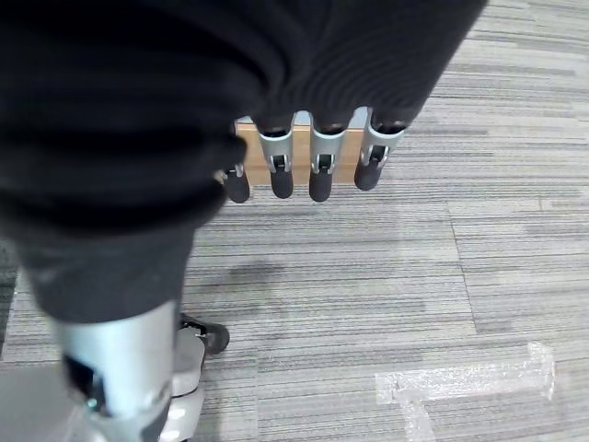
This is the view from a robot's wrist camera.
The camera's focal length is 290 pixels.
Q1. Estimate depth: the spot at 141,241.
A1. 70 mm.

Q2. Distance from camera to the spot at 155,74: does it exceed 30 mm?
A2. Yes.

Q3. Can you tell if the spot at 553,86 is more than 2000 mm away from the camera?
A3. No.

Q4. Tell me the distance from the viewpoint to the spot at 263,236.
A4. 628 mm.

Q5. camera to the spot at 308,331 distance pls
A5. 571 mm.

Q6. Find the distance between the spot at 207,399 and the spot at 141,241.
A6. 550 mm.

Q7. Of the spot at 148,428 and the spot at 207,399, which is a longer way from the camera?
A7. The spot at 207,399.

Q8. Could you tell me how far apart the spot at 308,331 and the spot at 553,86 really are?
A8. 999 mm.

